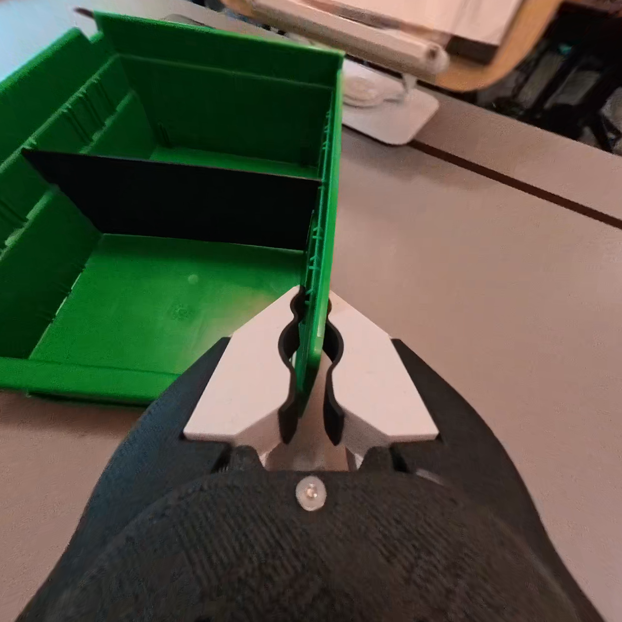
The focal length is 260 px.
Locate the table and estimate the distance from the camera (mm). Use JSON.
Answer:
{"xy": [471, 303], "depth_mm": 244}

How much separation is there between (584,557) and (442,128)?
0.47m

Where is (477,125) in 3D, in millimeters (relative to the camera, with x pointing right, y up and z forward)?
(250, 278, 391)

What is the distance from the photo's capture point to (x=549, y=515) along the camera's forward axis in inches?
6.74

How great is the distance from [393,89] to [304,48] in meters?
0.26

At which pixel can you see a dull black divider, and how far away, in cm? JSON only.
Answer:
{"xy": [175, 198], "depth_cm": 19.8}

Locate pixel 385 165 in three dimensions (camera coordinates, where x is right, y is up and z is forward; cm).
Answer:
(9.3, 18.3, 32.8)

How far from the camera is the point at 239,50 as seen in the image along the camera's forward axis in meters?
0.23

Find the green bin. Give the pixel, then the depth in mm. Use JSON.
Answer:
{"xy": [151, 319], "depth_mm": 205}

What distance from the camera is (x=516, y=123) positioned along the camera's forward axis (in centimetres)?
40.6

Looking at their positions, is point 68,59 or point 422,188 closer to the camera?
point 68,59

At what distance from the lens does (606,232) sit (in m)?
0.31

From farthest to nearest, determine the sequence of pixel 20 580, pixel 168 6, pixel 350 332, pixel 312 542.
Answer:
pixel 168 6
pixel 20 580
pixel 350 332
pixel 312 542

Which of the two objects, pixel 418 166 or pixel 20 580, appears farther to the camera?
pixel 418 166

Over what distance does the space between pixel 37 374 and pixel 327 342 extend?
15.3 centimetres

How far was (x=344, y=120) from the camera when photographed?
354 mm

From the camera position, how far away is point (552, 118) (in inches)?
55.52

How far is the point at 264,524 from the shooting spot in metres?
0.04

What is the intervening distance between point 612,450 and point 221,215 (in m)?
0.35

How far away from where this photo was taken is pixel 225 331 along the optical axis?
0.21 m
